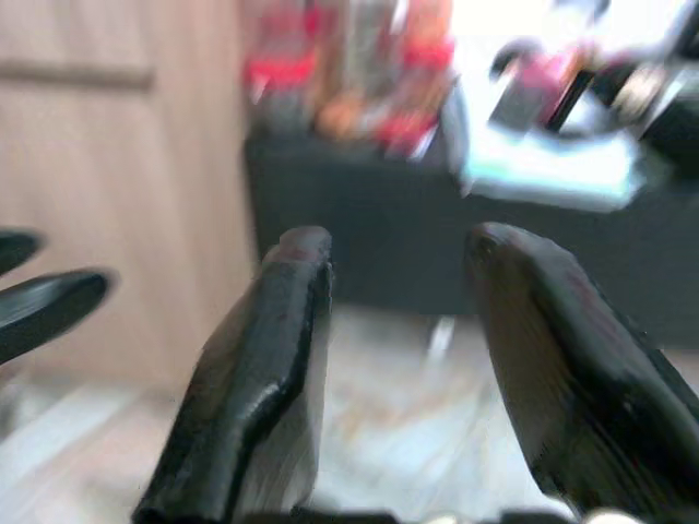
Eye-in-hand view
Input: farther from camera: pixel (x=335, y=48) or pixel (x=68, y=140)? Tell me briefly.
Output: Comparing pixel (x=68, y=140) and pixel (x=335, y=48), the more distant object is pixel (x=335, y=48).
Input: From where the camera is, is pixel (x=61, y=406) the more distant one compared to pixel (x=545, y=68)? Yes or no?
Output: Yes
Input: What's the distance to pixel (x=643, y=192) from the camera position? Tell me briefly.
Output: In camera coordinates, pixel (x=643, y=192) has a depth of 616 mm.
